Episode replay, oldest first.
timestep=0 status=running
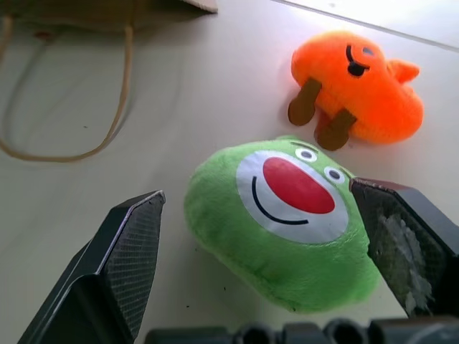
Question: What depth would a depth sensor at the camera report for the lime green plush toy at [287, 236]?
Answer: about 0.111 m

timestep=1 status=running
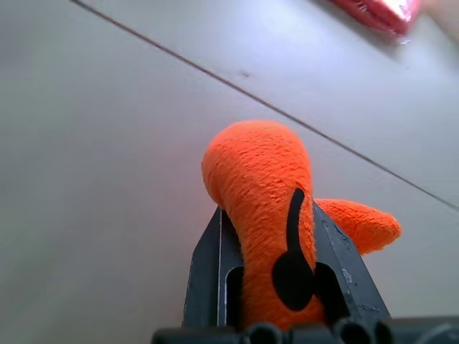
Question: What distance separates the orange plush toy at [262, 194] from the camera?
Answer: about 0.065 m

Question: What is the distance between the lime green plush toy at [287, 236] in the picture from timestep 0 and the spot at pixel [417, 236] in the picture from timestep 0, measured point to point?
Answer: about 0.051 m

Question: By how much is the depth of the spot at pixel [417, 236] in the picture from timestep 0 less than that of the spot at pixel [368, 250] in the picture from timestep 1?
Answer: 0.041 m

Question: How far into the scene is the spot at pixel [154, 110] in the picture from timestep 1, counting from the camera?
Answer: about 0.138 m

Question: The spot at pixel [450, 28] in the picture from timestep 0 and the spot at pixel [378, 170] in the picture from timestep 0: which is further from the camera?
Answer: the spot at pixel [450, 28] in the picture from timestep 0

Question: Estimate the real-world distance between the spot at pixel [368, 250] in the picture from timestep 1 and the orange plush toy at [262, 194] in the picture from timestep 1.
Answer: about 0.067 m

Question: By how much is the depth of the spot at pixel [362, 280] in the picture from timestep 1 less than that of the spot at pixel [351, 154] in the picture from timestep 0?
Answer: 0.134 m

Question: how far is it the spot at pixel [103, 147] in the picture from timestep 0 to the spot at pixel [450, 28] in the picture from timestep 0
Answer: about 0.354 m

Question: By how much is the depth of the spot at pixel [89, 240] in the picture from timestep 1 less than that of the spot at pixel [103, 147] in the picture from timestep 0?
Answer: 0.076 m

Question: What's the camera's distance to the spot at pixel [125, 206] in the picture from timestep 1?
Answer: about 0.110 m

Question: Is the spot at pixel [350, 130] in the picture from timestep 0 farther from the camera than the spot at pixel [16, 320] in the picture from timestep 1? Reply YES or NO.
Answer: YES

